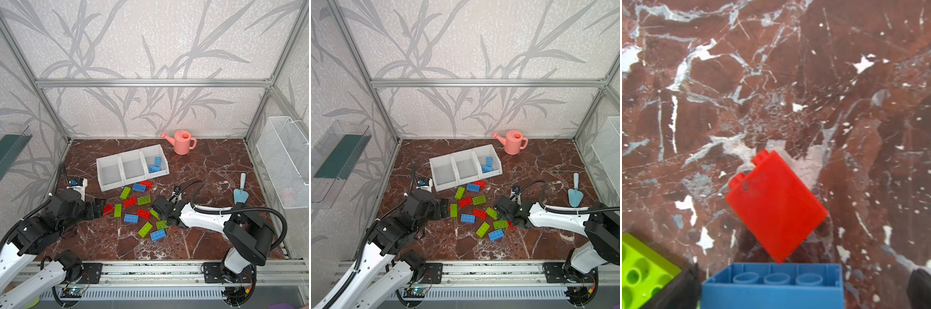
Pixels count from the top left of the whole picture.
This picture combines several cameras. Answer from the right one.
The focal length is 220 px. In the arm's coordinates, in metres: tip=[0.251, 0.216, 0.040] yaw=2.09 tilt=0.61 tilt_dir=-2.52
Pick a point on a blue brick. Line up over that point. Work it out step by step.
Blue brick: at (773, 301)
Where the gripper would land: (798, 279)
Offset right in the image ≈ -0.010 m
Offset up in the image ≈ -0.006 m
Image right, in the arm's axes = (cos(yaw), sin(yaw)) = (cos(2.09), sin(2.09)) = (-0.496, 0.868)
Image up, in the arm's axes = (-sin(yaw), cos(yaw)) = (-0.868, -0.496)
Move = offset right × image right + offset up × image up = -0.010 × (-0.496, 0.868) + (-0.006) × (-0.868, -0.496) = (0.010, -0.006) m
Target = tip + move = (0.251, 0.216) + (0.010, -0.006) = (0.261, 0.210) m
Length of the move = √(0.010² + (-0.006)²) = 0.012 m
Lined up before moving (within 0.02 m)? 0.012 < 0.02, so yes
